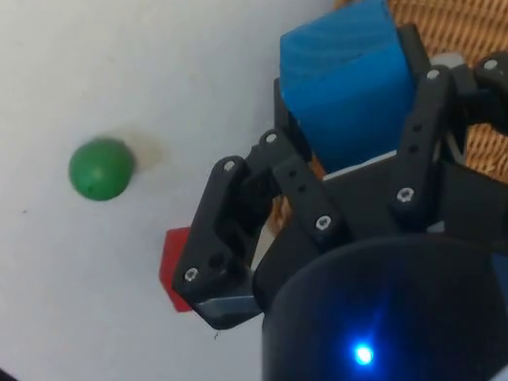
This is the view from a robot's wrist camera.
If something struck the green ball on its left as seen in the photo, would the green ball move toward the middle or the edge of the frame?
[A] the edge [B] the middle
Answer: B
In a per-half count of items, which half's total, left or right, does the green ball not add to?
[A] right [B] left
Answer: A
